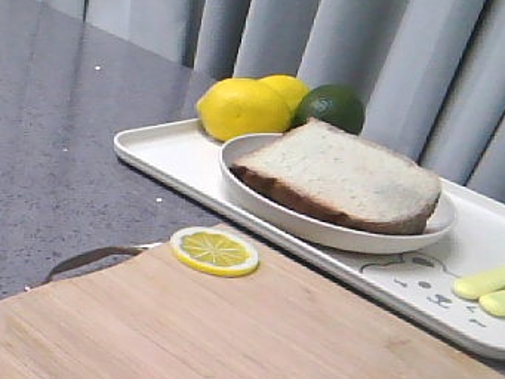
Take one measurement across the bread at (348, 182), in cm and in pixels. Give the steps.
True span ≈ 14.0 cm
Edge pixels: (261, 147), (429, 215)
Span in pixels = √((429 - 261)² + (215 - 147)²) = 181 px
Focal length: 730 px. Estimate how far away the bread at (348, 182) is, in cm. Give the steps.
Depth = focal length × true span / span in pixels = 730 × 14.0 / 181 = 56.5 cm
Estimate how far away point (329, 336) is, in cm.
41.7
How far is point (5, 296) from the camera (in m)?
0.420
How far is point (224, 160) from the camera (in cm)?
60.3
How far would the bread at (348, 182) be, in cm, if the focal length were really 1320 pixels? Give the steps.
Depth = focal length × true span / span in pixels = 1320 × 14.0 / 181 = 102.1 cm
